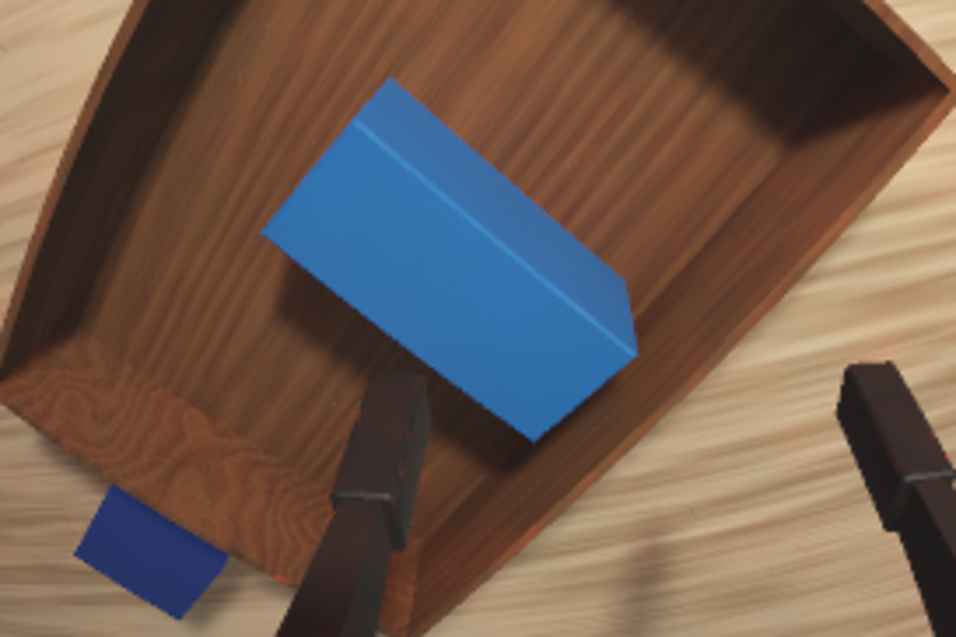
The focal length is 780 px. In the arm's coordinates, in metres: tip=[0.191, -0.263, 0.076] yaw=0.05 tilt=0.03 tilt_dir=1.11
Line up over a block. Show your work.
Block: pixel (456, 264)
Spot straight below the gripper: (602, 179)
Error right in the picture ≈ -0.036 m
Error up in the picture ≈ -0.004 m
Picture right, in the arm's axes = (cos(yaw), sin(yaw)) = (cos(0.05), sin(0.05)) = (0.999, 0.050)
Picture up, in the arm's axes = (-sin(yaw), cos(yaw)) = (-0.050, 0.999)
Move = error right × picture right + error up × picture up = -0.036 × (0.999, 0.050) + (-0.004) × (-0.050, 0.999) = (-0.036, -0.006) m
Target = tip + move = (0.191, -0.263) + (-0.036, -0.006) = (0.155, -0.269) m
Distance to move = √((-0.036)² + (-0.006)²) = 0.036 m
Lined up already (within 0.02 m)? 0.036 ≥ 0.02, so no
